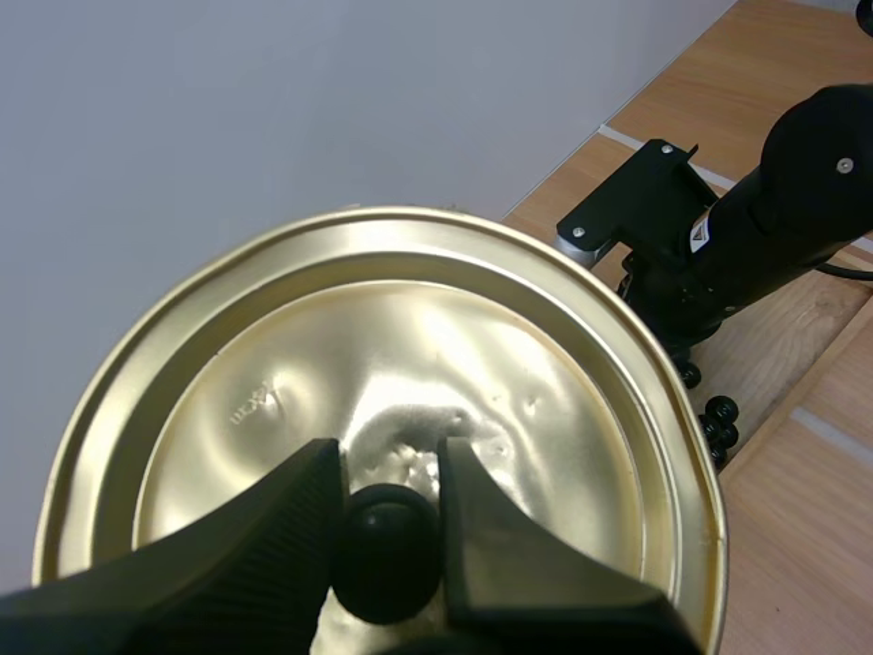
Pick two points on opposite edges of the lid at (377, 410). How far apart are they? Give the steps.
Actual span ≈ 15.6 cm
Endpoints: (93, 381), (704, 444)
Span in the image = √((704 − 93)² + (444 − 381)²) = 614 px
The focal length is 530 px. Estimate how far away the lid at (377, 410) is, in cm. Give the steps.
Depth = focal length × actual span ÷ span in the image = 530 × 15.6 ÷ 614 = 13.5 cm
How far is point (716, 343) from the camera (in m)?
0.421
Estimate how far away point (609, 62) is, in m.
0.519
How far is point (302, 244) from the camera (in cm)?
14.5
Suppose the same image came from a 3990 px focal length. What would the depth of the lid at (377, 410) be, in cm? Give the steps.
Depth = focal length × actual span ÷ span in the image = 3990 × 15.6 ÷ 614 = 101.4 cm
